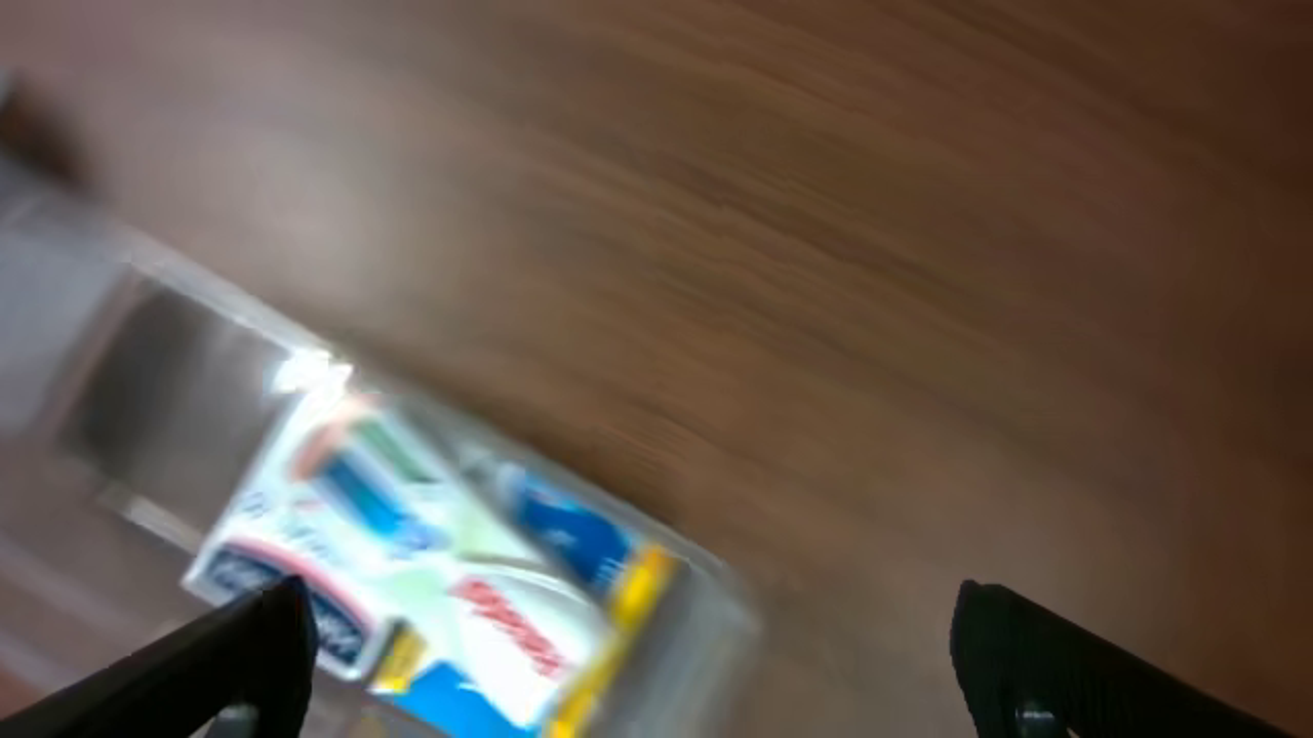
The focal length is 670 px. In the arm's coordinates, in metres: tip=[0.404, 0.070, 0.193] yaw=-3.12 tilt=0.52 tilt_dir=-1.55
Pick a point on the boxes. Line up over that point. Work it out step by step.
Boxes: pixel (421, 575)
Going straight down, the gripper lands at: (650, 485)
Gap right in the image ≈ -0.081 m
Gap up in the image ≈ -0.027 m
Image right, in the arm's axes = (cos(yaw), sin(yaw)) = (cos(-3.12), sin(-3.12)) = (-1.000, -0.022)
Image up, in the arm's axes = (-sin(yaw), cos(yaw)) = (0.022, -1.000)
Move = gap right · image right + gap up · image up = -0.081 · (-1.000, -0.022) + (-0.027) · (0.022, -1.000) = (0.080, 0.029) m
Goal = tip + move = (0.404, 0.070) + (0.080, 0.029) = (0.484, 0.099) m
Distance to move = √(0.080² + 0.029²) = 0.085 m
Lined up already (within 0.02 m)? 0.085 ≥ 0.02, so no
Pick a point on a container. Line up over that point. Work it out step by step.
Container: pixel (124, 390)
Going straight down, the gripper lands at: (650, 485)
Gap right in the image ≈ -0.247 m
Gap up in the image ≈ 0.039 m
Image right, in the arm's axes = (cos(yaw), sin(yaw)) = (cos(-3.12), sin(-3.12)) = (-1.000, -0.022)
Image up, in the arm's axes = (-sin(yaw), cos(yaw)) = (0.022, -1.000)
Move = gap right · image right + gap up · image up = -0.247 · (-1.000, -0.022) + 0.039 · (0.022, -1.000) = (0.248, -0.034) m
Goal = tip + move = (0.404, 0.070) + (0.248, -0.034) = (0.652, 0.036) m
Distance to move = √(0.248² + (-0.034)²) = 0.250 m
Lined up already (within 0.02 m)? 0.250 ≥ 0.02, so no
